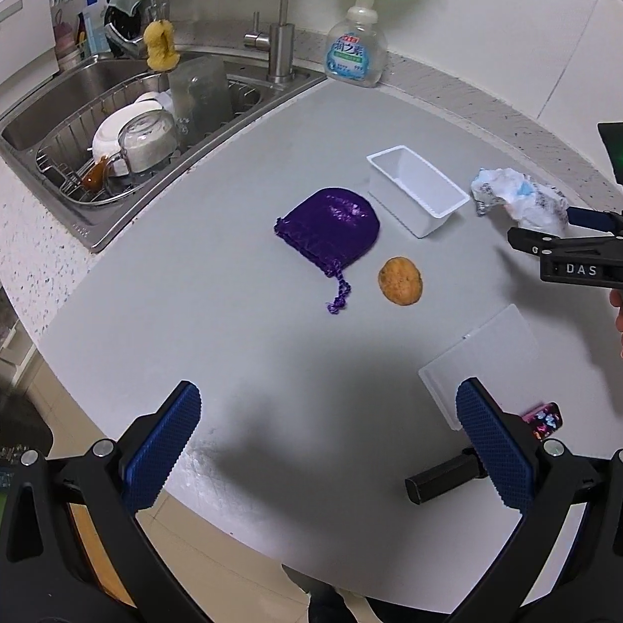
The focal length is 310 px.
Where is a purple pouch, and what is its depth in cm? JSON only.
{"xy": [332, 227], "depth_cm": 22.1}
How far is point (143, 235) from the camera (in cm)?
21.4
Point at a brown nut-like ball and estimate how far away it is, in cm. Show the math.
Location: (399, 277)
Edges: (390, 259), (411, 304)
Span in pixels = √((411 − 390)² + (304 − 259)²) = 50 px
True span ≈ 3.5 cm
Distance = focal length × true span / span in pixels = 310 × 3.5 / 50 = 21.7 cm
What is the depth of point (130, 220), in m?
0.221
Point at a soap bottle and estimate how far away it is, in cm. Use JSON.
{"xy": [355, 58], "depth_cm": 33.1}
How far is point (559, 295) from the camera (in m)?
0.241
